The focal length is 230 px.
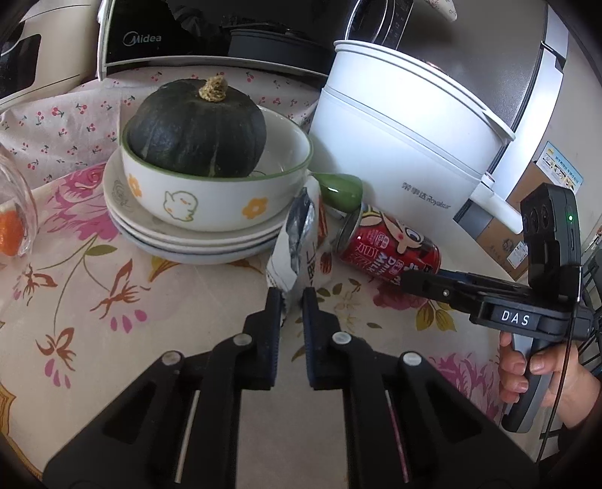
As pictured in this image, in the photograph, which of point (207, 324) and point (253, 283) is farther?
point (253, 283)

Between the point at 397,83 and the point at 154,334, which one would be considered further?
the point at 397,83

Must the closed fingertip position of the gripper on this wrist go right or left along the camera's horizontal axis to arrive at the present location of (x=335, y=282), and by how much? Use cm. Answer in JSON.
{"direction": "right", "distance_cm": 3.6}

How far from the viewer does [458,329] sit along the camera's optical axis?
7.06 inches

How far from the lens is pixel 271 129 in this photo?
0.648 ft

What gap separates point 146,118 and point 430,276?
21.2cm

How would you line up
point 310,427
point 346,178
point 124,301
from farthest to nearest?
point 346,178
point 124,301
point 310,427

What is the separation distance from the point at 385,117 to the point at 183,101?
150 millimetres

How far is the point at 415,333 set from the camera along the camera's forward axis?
16.6 cm

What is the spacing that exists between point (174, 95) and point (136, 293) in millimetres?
131

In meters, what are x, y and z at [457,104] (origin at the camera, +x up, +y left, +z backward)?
(0.102, -0.128, -0.121)

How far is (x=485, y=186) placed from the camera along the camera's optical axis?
0.794ft

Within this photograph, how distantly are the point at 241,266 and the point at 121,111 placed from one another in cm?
22.8

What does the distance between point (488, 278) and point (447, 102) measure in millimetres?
160

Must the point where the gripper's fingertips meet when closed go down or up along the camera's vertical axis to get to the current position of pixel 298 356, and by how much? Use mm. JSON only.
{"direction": "down", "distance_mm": 41}

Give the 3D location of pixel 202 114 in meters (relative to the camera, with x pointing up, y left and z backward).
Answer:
(0.070, 0.050, -0.113)

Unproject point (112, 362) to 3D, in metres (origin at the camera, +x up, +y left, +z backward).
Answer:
(-0.075, 0.106, -0.091)

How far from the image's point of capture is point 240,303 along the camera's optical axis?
149 millimetres

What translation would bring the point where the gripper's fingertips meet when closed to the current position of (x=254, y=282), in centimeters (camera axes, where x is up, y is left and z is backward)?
(0.2, 2.6, -3.3)

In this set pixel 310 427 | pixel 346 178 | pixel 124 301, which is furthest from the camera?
pixel 346 178

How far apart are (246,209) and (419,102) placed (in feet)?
0.505

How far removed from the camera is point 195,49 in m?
0.170

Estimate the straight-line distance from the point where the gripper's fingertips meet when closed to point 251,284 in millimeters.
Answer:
42

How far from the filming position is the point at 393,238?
0.561ft

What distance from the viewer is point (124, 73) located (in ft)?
0.543

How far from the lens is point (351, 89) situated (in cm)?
17.2

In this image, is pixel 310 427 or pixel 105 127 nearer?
pixel 310 427
